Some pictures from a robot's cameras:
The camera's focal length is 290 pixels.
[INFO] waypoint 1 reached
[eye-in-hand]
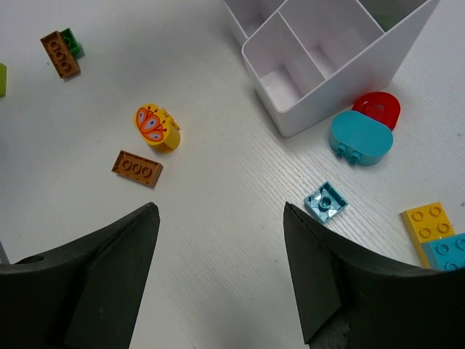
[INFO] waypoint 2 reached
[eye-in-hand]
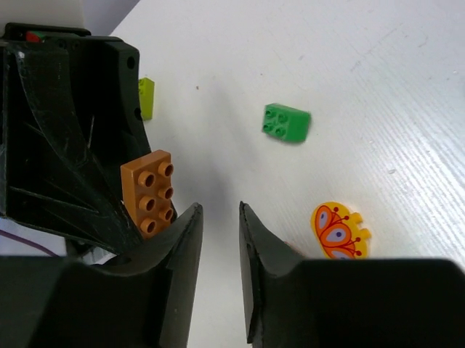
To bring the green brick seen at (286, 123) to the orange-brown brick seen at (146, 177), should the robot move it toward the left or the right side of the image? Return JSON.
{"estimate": "left"}
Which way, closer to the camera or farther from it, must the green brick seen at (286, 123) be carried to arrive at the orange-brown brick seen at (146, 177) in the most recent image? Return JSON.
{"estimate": "closer"}
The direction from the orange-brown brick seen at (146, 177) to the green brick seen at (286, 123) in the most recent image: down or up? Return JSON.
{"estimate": "up"}
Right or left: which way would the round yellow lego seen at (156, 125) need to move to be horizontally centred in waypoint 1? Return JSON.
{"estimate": "right"}
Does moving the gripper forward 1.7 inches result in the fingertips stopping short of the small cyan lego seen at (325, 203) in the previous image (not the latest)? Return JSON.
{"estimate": true}
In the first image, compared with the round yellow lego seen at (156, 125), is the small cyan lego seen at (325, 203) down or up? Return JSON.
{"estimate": "down"}
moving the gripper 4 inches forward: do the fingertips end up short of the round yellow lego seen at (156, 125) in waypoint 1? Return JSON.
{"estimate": true}
